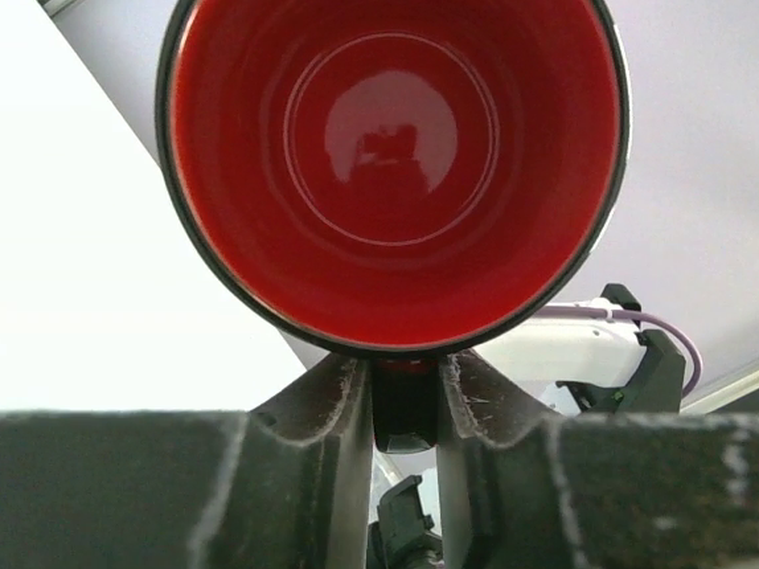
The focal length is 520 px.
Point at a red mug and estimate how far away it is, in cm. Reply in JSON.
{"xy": [392, 121], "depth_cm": 13.0}
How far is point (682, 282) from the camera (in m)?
0.808
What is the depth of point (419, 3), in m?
0.114
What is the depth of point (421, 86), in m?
0.129
